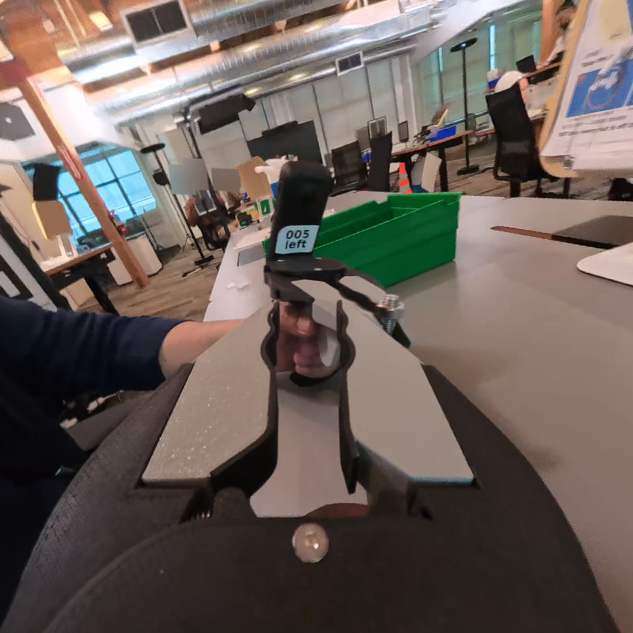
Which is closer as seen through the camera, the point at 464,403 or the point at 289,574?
the point at 289,574

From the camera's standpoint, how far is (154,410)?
7.6 centimetres

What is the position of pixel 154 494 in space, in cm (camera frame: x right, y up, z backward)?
(-3.2, -3.5, -5.8)

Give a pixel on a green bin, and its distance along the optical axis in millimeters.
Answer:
(390, 232), 449 millimeters

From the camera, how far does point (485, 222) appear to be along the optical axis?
0.65m

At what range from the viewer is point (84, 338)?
1.264 feet

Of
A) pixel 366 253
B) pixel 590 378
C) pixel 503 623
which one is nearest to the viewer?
pixel 503 623

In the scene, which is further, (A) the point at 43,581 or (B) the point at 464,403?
(B) the point at 464,403

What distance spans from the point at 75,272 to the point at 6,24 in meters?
3.52

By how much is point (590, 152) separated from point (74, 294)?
5.62 m

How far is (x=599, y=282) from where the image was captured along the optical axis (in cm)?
35.1

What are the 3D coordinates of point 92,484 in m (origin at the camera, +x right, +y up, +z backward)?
(-0.045, -0.034, -0.058)

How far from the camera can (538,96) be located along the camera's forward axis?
270.0cm

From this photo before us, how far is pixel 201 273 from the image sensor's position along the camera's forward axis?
465.6 centimetres

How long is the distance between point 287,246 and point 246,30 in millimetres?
4937

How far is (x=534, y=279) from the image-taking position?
0.39 m

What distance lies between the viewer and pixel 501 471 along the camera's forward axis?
64 mm

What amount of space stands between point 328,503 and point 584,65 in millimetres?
482
